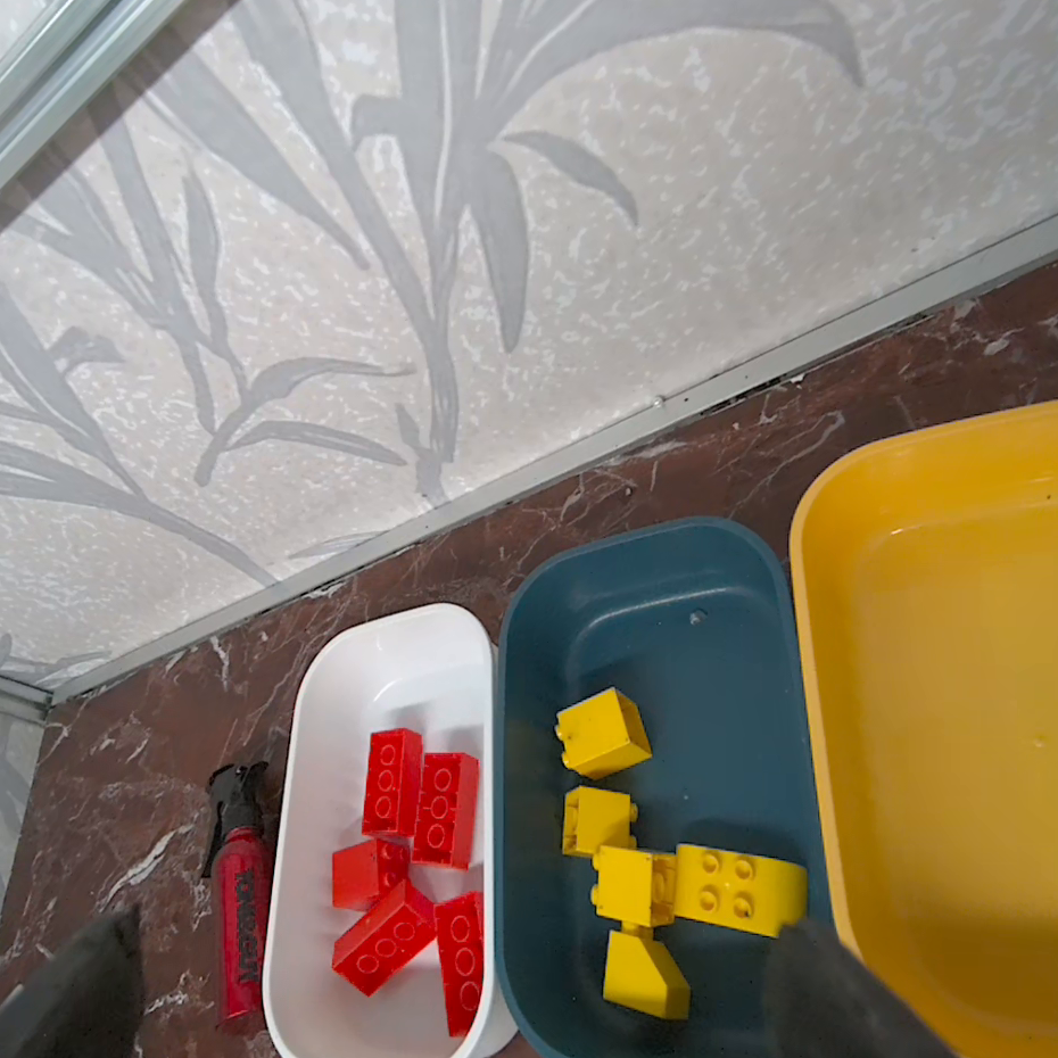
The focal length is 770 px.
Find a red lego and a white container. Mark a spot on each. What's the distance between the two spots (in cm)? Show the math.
Red lego: at (391, 932), depth ≈ 46.5 cm
White container: at (406, 671), depth ≈ 56.4 cm
Difference in the image plane ≈ 12.8 cm
Depth difference = 56.4 - 46.5 = 9.9 cm
Total distance = sqrt(difference in the image plane^2 + depth difference^2) = sqrt(12.8^2 + 9.9^2) = 16.2 cm
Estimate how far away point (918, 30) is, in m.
0.379
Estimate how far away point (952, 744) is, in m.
0.359
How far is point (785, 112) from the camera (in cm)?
41.0
